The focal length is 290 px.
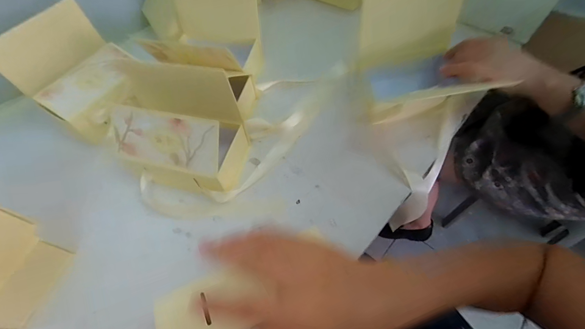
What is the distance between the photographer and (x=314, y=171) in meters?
0.441

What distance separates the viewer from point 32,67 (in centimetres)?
45.6

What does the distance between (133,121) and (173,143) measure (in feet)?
0.213

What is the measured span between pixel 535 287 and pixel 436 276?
79 millimetres

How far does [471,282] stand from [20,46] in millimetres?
682

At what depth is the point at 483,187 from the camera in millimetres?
673

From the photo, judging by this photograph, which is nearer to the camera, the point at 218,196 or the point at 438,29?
the point at 218,196

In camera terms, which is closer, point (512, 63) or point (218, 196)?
point (218, 196)

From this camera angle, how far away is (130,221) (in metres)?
0.417

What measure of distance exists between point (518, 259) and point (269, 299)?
23.0 cm

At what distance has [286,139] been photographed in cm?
47.5

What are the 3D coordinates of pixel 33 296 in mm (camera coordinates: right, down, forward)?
(-327, 167, 361)

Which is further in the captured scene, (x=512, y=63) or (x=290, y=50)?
(x=290, y=50)

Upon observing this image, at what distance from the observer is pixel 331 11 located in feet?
2.163

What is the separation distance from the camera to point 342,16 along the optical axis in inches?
25.00

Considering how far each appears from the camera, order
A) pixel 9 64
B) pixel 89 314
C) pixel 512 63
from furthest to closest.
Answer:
1. pixel 512 63
2. pixel 9 64
3. pixel 89 314

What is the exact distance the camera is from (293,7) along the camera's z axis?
0.704 metres

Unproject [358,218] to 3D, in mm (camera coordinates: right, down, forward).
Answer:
(90, 74, 392)

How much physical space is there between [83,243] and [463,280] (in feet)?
1.574

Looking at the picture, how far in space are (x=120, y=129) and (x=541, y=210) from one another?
846mm

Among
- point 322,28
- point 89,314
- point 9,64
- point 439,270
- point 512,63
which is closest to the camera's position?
point 439,270

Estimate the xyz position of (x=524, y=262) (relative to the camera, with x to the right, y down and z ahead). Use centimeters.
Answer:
(20.7, 8.7, 25.4)

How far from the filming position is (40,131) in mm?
517
